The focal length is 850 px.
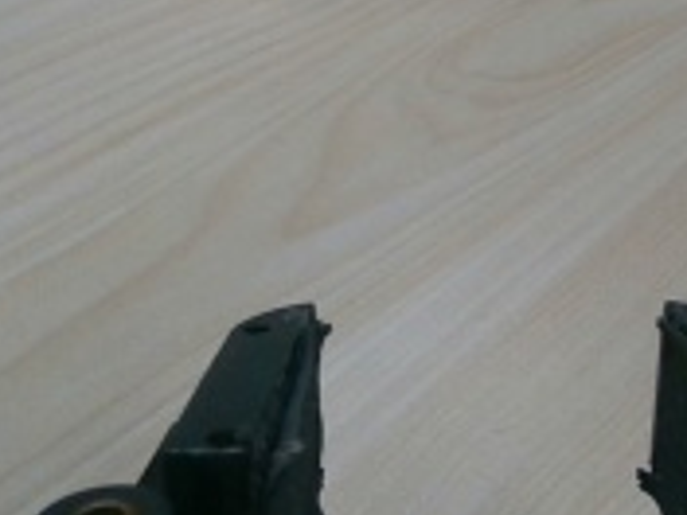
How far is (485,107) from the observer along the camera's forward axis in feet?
0.819

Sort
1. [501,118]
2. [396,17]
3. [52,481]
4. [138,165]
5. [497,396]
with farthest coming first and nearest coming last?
1. [396,17]
2. [501,118]
3. [138,165]
4. [497,396]
5. [52,481]

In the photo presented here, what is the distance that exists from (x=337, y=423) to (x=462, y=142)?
0.323 ft

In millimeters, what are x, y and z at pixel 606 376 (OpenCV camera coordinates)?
(61, 27, 189)

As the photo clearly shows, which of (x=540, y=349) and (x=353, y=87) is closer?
(x=540, y=349)

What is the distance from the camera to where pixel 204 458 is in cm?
7.2

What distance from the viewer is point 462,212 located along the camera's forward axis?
0.220m

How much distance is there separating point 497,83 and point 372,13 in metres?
0.048

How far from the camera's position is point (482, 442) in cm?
17.4

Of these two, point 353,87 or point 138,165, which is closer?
point 138,165

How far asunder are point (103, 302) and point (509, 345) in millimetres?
90

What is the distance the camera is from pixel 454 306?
198 millimetres

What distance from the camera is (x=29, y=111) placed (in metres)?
0.226

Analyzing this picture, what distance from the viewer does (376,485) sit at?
165 millimetres

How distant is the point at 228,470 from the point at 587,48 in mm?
239

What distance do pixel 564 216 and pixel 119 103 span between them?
0.399 ft

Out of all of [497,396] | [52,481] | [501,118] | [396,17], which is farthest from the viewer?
[396,17]

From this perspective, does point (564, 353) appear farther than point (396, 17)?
No

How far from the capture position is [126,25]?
25.6 centimetres

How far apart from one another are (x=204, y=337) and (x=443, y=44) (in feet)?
0.437

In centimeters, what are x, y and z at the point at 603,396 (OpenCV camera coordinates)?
(5.9, 3.1, 18.5)

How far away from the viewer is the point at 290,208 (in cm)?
21.4

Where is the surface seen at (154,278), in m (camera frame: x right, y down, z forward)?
(-0.042, 0.005, 0.194)
